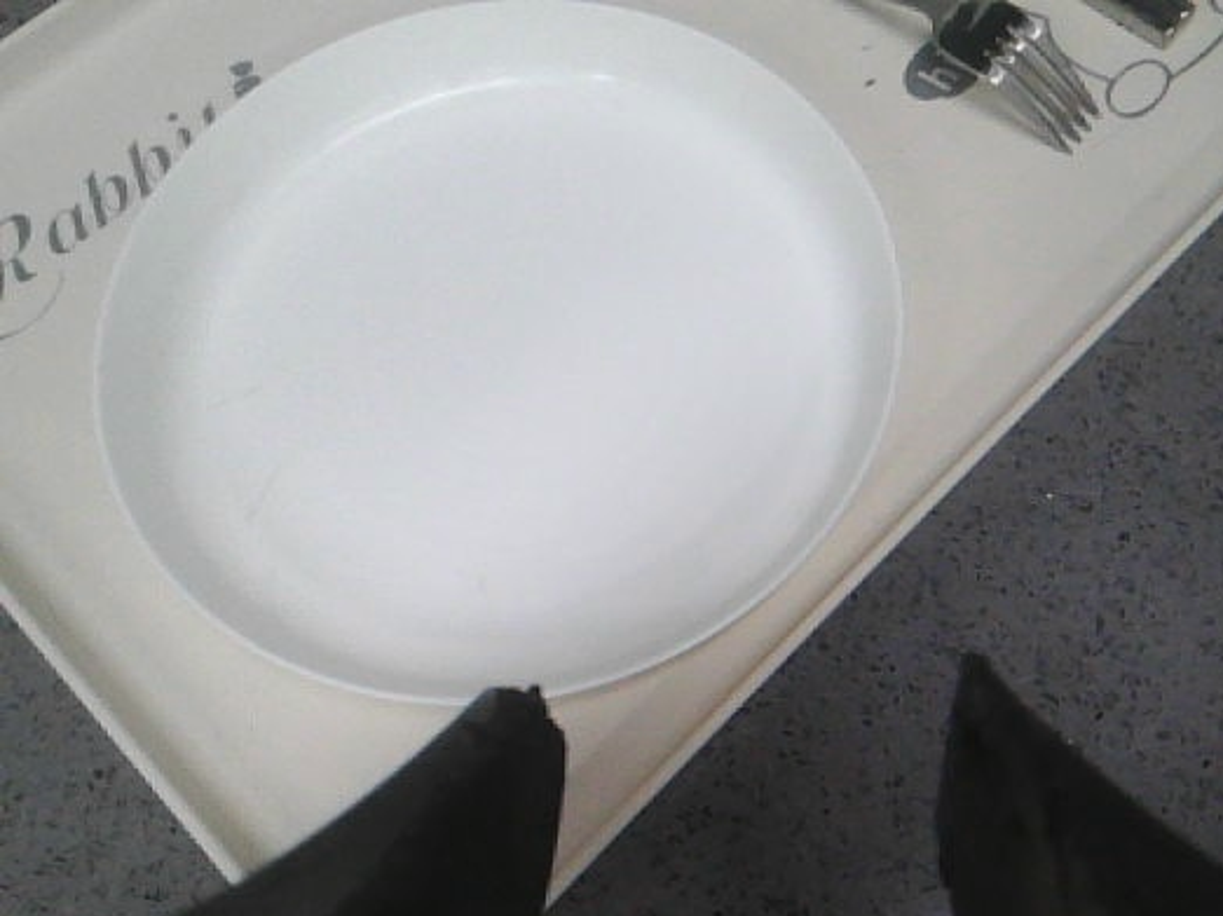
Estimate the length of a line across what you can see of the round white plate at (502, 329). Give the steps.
Actual size ≈ 18.1 cm
Edges: (99, 350), (896, 350)
Size in the image = 896 - 99 = 797 px
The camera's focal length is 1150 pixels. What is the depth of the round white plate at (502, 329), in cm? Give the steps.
Distance from the camera = focal length × actual size / size in the image = 1150 × 18.1 / 797 = 26.1 cm
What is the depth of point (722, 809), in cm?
24.3
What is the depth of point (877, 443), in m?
0.253
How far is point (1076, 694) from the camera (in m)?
0.251
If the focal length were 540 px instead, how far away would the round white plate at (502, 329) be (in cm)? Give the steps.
Distance from the camera = focal length × actual size / size in the image = 540 × 18.1 / 797 = 12.3 cm
